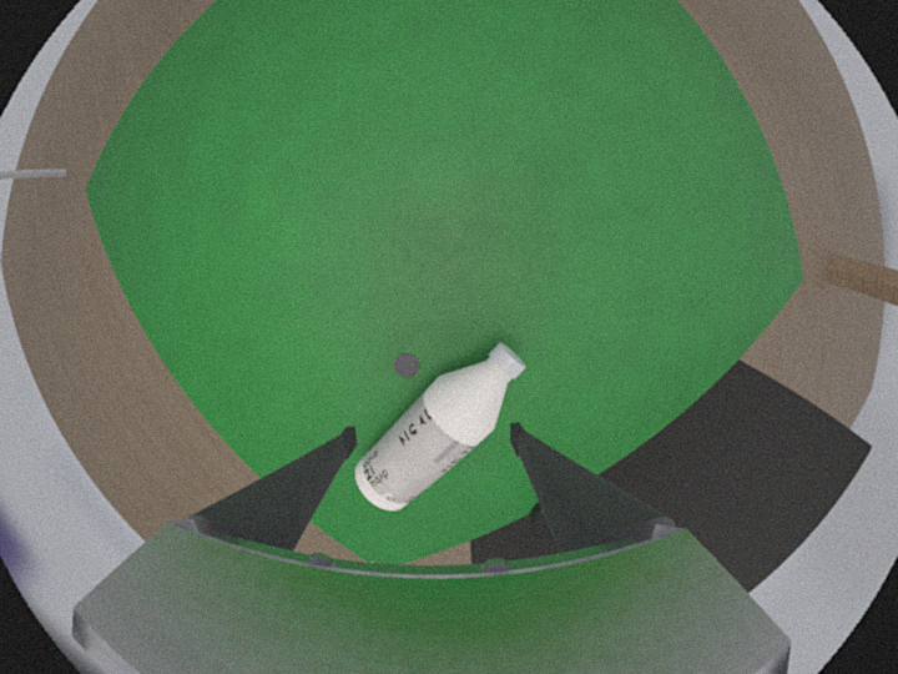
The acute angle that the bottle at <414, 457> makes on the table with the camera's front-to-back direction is 40°.
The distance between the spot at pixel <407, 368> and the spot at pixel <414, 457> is 85mm.
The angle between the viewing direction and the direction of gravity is 18°.
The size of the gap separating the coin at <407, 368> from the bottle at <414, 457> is 21mm.
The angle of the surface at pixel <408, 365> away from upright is 90°.
